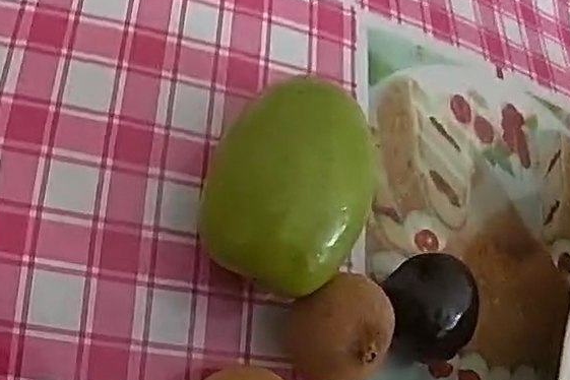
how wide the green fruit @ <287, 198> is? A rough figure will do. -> I'd say 4 cm.
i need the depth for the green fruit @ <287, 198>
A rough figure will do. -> 12 cm, roughly.
